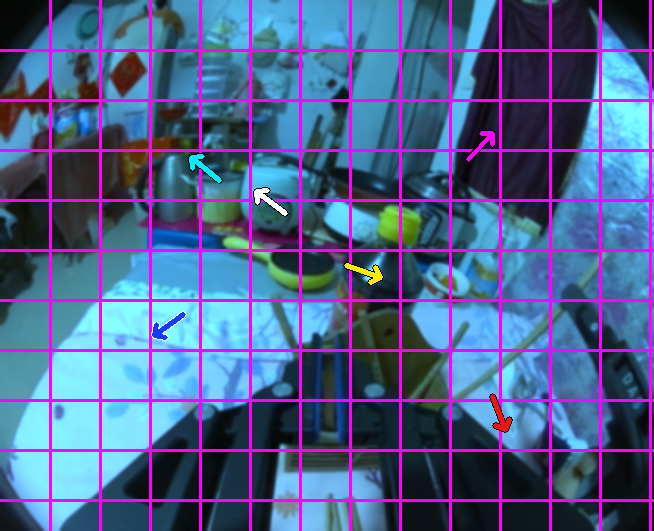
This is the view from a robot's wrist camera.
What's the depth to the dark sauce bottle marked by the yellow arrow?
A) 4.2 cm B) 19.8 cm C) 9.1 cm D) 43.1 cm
B
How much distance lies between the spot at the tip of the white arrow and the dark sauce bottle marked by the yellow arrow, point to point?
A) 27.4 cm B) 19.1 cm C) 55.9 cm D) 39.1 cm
C
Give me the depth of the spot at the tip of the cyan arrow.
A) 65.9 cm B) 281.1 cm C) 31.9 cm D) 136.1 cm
A
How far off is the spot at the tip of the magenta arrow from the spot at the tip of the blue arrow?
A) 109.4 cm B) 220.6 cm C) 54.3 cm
A
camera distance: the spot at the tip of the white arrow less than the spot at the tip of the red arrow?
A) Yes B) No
B
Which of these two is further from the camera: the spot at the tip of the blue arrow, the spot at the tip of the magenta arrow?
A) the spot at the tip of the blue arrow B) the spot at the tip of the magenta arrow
B
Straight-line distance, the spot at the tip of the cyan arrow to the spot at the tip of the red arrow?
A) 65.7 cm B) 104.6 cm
B
